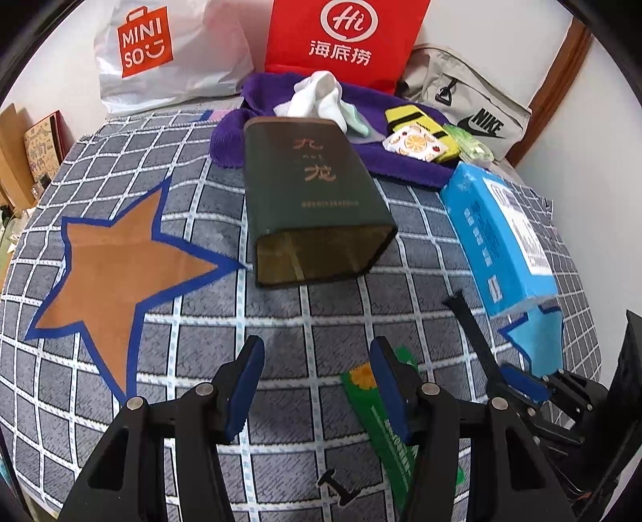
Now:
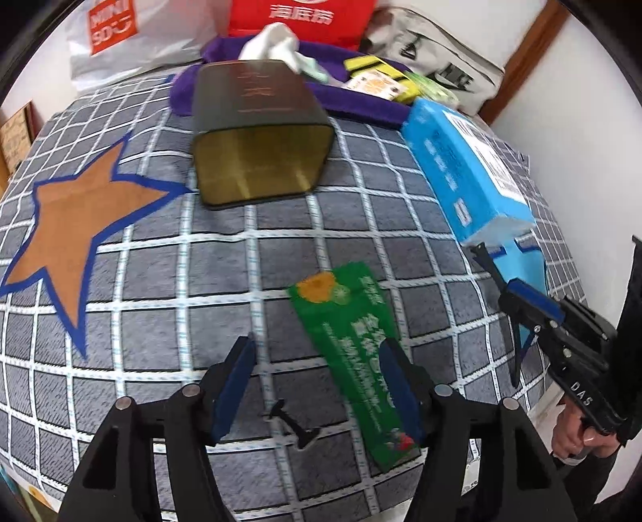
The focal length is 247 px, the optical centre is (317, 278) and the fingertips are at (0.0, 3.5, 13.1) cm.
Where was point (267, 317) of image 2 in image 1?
[322, 402]
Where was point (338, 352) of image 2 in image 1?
[380, 429]
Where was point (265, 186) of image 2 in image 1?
[320, 272]
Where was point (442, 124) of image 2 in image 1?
[482, 195]
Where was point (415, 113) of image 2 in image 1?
[457, 179]
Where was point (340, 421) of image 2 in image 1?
[376, 483]
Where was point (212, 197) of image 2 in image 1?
[266, 277]
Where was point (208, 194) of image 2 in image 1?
[262, 275]
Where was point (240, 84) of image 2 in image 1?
[297, 159]
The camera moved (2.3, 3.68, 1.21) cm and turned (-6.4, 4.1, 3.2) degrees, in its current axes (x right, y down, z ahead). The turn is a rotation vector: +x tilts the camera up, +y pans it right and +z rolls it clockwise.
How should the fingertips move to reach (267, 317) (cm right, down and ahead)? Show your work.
Same point in image 1: (322, 402)
Lens distortion: too large to triangulate
Depth by eye ≈ 12.8 cm
Right of the camera = (x - centre x) · depth / focal length = (267 - 317) · 12.8 / 247 = -2.6 cm
Down from the camera = (y - centre y) · depth / focal length = (317 - 278) · 12.8 / 247 = 2.0 cm
From the fingertips = (right, down, depth) - fingertips = (-2.6, 2.0, 12.8) - (0.0, 3.5, 13.1) = (-2.6, -1.5, -0.3) cm
Would closing now pinch that exact spot? maybe
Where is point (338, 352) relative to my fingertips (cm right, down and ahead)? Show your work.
Same point in image 1: (380, 429)
Lens distortion: too large to triangulate
Depth by eye ≈ 12.9 cm
Right of the camera = (x - centre x) · depth / focal length = (338 - 317) · 12.9 / 247 = 1.1 cm
Down from the camera = (y - centre y) · depth / focal length = (352 - 278) · 12.9 / 247 = 3.9 cm
From the fingertips = (right, down, depth) - fingertips = (1.1, 3.9, 12.9) - (0.0, 3.5, 13.1) = (1.1, 0.4, -0.2) cm
Would closing now pinch that exact spot? yes
